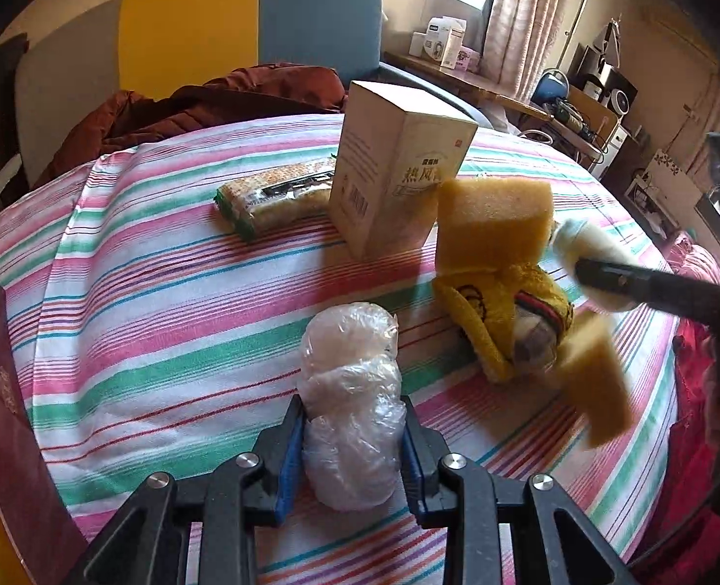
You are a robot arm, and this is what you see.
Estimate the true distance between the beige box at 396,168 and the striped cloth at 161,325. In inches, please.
5.5 inches
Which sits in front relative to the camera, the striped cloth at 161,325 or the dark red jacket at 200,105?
the striped cloth
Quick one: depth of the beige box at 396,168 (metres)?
0.134 metres
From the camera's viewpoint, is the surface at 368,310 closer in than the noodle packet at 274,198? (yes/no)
yes
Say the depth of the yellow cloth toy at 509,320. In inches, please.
5.1 inches
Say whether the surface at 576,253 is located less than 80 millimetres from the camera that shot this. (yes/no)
no
